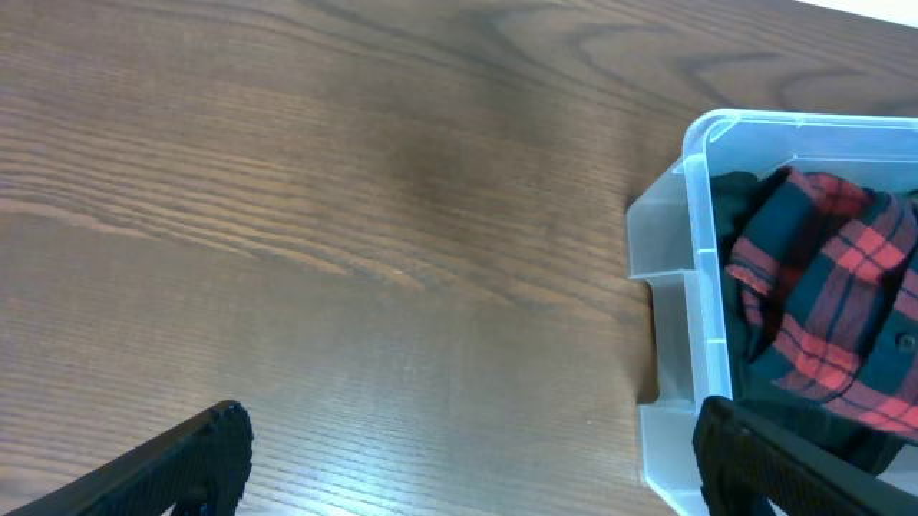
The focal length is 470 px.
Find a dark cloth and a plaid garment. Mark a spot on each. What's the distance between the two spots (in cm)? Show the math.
Dark cloth: at (865, 446), depth: about 33.1 cm
Plaid garment: at (824, 260), depth: about 29.6 cm
Gap in the image plane: about 14.6 cm
Depth gap = 33.1 - 29.6 = 3.5 cm
Straight-line distance = sqrt(gap in the image plane^2 + depth gap^2) = sqrt(14.6^2 + 3.5^2) = 15.0 cm
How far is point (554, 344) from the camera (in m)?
0.378
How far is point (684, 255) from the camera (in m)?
0.284
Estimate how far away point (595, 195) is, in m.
0.404
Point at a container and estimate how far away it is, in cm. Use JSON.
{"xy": [862, 148], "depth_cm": 30.2}
